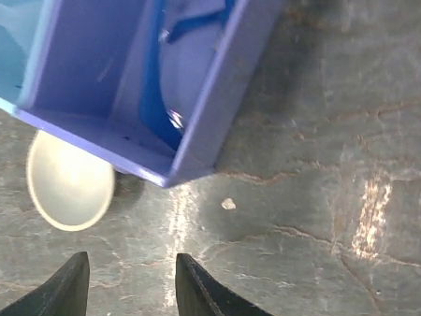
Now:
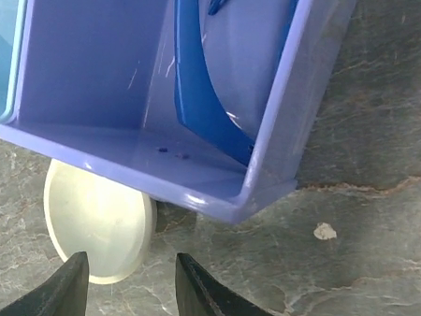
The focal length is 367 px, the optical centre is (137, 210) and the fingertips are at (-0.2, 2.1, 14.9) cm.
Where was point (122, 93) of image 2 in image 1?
[99, 90]
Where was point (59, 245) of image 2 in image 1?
[37, 202]
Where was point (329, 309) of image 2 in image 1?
[226, 256]
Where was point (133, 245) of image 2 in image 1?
[96, 204]
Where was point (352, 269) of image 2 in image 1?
[242, 230]
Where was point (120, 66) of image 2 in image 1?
[100, 69]
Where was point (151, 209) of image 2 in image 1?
[113, 179]
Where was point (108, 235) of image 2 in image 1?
[78, 195]
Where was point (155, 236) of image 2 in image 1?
[113, 198]
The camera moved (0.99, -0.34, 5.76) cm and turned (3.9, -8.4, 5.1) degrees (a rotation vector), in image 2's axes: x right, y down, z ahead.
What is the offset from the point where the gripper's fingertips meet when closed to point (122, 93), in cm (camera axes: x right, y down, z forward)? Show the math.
In image 1: (99, 90)
Lens distortion: small
With the camera's turn undone = (99, 90) rotated by (-3.9, 8.4, -5.1) degrees = (144, 119)
Parallax in y = 119 - 93 = 26 px
Pixels from centre = 119 - 210 = -91 px
Depth = (focal length · move down - pixels from centre · move ahead) / parallax = (367 · (-0.34) - (-91) · 5.76) / 26 = (-124.78 - (-524.16)) / 26 = 399.38 / 26 = 15.4 cm
Right of the camera = (x - centre x) · depth / focal length = (122 - 137) · 15.4 / 367 = -0.6 cm
Down from the camera = (y - centre y) · depth / focal length = (93 - 210) · 15.4 / 367 = -4.9 cm
Offset = (right, down, depth) - fingertips = (-0.6, -4.9, 15.4) - (-0.2, 2.1, 14.9) = (-0.4, -7.0, 0.5) cm
If I closed now, would that point be between the fingertips? no
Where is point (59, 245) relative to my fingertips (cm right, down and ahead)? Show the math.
In image 1: (37, 202)
Lens distortion: small
With the camera's turn undone = (37, 202) rotated by (-3.9, 8.4, -5.1) degrees = (94, 233)
Parallax in x = 94 - 59 = 35 px
Pixels from centre = 94 - 137 = -43 px
Depth = (focal length · move right - pixels from centre · move ahead) / parallax = (367 · 0.99 - (-43) · 5.76) / 35 = (363.33 - (-247.68)) / 35 = 611.01 / 35 = 17.5 cm
Right of the camera = (x - centre x) · depth / focal length = (59 - 137) · 17.5 / 367 = -3.7 cm
Down from the camera = (y - centre y) · depth / focal length = (245 - 210) · 17.5 / 367 = 1.7 cm
Offset = (right, down, depth) - fingertips = (-3.7, 1.7, 17.5) - (-0.2, 2.1, 14.9) = (-3.5, -0.4, 2.6) cm
If I closed now, would that point be between the fingertips? no
